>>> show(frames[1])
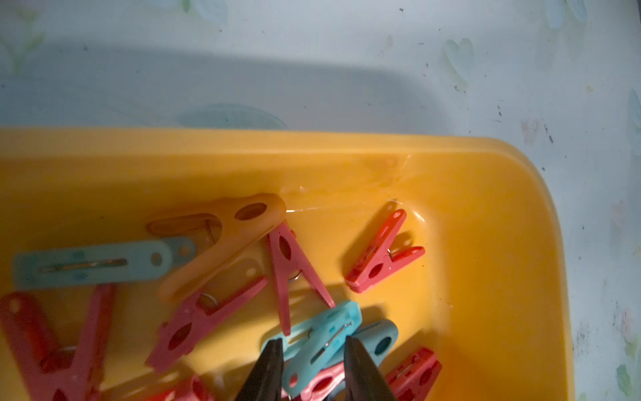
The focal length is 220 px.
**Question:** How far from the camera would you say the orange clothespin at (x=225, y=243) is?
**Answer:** ~92 millimetres.

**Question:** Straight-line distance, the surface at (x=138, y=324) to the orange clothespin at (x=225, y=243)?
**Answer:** ~53 millimetres.

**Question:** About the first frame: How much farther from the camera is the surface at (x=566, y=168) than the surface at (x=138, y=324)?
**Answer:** ~136 millimetres.

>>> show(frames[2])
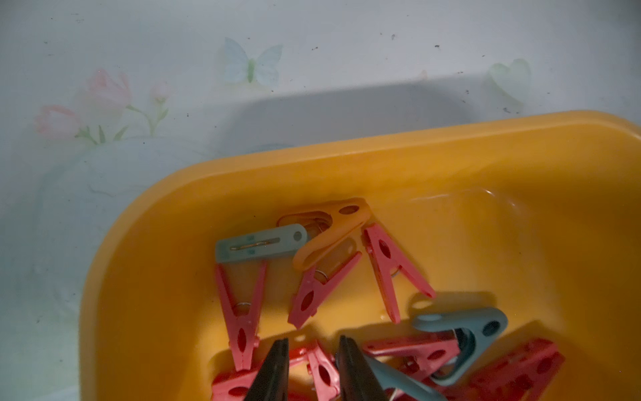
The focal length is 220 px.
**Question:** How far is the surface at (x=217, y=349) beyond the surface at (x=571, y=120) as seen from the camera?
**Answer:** ~39 millimetres.

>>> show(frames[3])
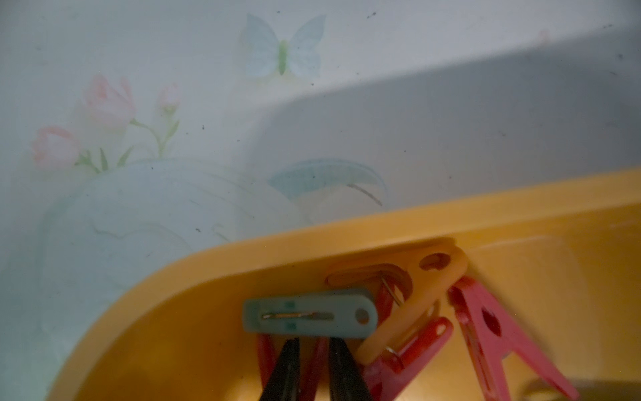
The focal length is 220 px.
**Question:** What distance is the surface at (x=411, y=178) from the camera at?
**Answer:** ~105 millimetres.

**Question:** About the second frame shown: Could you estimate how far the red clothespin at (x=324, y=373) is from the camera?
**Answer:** ~134 millimetres.

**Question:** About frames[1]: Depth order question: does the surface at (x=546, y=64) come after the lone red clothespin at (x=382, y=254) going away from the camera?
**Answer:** Yep.

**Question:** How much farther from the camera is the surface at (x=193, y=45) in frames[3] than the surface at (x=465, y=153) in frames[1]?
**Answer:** 26 millimetres.

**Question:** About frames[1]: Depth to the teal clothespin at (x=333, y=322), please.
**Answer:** ~123 millimetres.

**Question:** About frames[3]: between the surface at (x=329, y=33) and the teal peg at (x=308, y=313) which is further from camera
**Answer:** The surface at (x=329, y=33).

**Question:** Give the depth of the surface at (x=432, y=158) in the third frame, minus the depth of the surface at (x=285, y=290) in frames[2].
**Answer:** -33 millimetres.

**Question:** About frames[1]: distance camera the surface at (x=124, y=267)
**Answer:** ~89 millimetres.

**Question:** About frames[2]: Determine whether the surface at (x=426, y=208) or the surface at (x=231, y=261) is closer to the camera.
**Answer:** The surface at (x=231, y=261).

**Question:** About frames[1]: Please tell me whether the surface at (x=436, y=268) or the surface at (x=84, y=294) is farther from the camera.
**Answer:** The surface at (x=436, y=268).

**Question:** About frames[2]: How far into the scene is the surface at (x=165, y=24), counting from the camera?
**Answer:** ~155 millimetres.

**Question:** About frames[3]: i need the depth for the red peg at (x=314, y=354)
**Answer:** ~95 millimetres.

